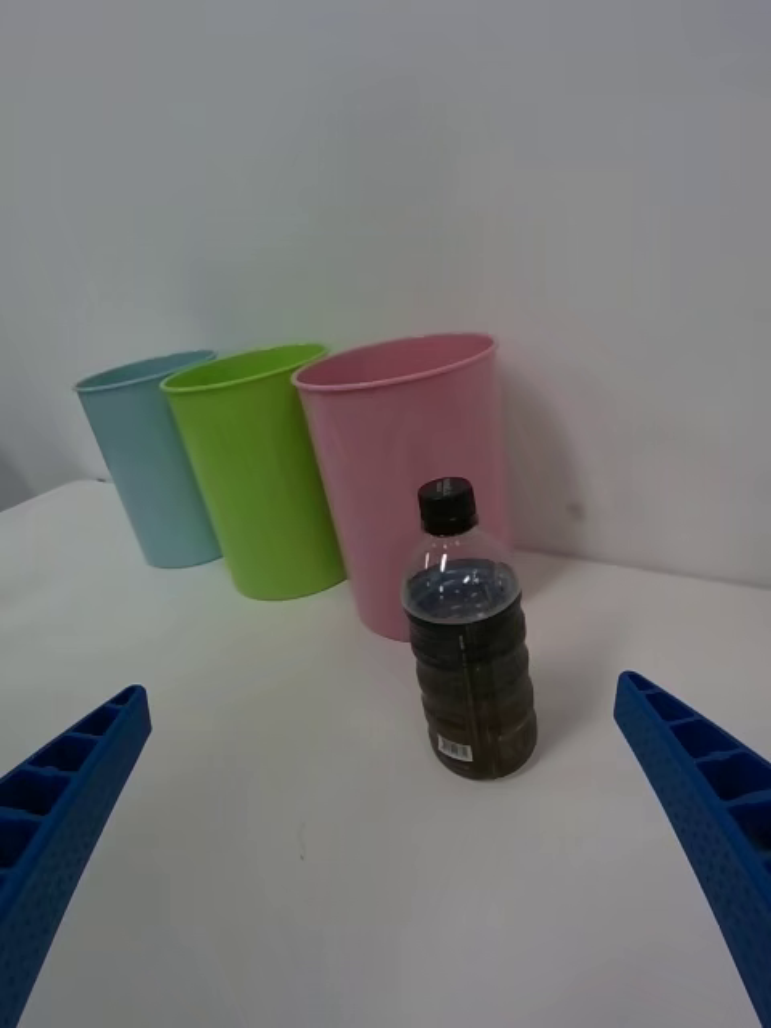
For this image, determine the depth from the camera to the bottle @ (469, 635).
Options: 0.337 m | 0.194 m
0.337 m
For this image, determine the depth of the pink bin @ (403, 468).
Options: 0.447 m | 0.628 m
0.447 m
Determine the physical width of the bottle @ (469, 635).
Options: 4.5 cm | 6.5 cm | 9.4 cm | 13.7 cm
6.5 cm
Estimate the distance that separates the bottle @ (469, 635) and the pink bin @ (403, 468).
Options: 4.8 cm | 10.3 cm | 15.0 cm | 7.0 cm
15.0 cm
